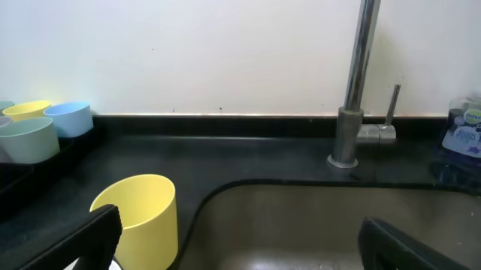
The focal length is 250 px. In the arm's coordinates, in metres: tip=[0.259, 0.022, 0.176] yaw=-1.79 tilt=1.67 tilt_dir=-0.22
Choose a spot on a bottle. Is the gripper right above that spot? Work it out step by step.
Bottle: pixel (464, 129)
Going straight down, the gripper lands: below the picture
Error right in the picture ≈ 0.296 m
Error up in the picture ≈ 0.261 m
Picture right, in the arm's axes = (cos(yaw), sin(yaw)) = (cos(-1.79), sin(-1.79)) = (-0.217, -0.976)
Picture up, in the arm's axes = (-sin(yaw), cos(yaw)) = (0.976, -0.217)
Move = error right × picture right + error up × picture up = 0.296 × (-0.217, -0.976) + 0.261 × (0.976, -0.217) = (0.191, -0.346) m
Goal = tip + move = (0.259, 0.022) + (0.191, -0.346) = (0.450, -0.324) m
Distance to move = √(0.191² + (-0.346)²) = 0.395 m
Lined up (within 0.02 m)? 0.395 ≥ 0.02, so no
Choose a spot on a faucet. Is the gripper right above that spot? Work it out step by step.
Faucet: pixel (359, 89)
Going straight down, the gripper lands: below the picture
Error right in the picture ≈ 0.138 m
Error up in the picture ≈ 0.253 m
Picture right, in the arm's axes = (cos(yaw), sin(yaw)) = (cos(-1.79), sin(-1.79)) = (-0.217, -0.976)
Picture up, in the arm's axes = (-sin(yaw), cos(yaw)) = (0.976, -0.217)
Move = error right × picture right + error up × picture up = 0.138 × (-0.217, -0.976) + 0.253 × (0.976, -0.217) = (0.217, -0.190) m
Goal = tip + move = (0.259, 0.022) + (0.217, -0.190) = (0.476, -0.168) m
Distance to move = √(0.217² + (-0.190)²) = 0.288 m
Lined up (within 0.02 m)? 0.288 ≥ 0.02, so no
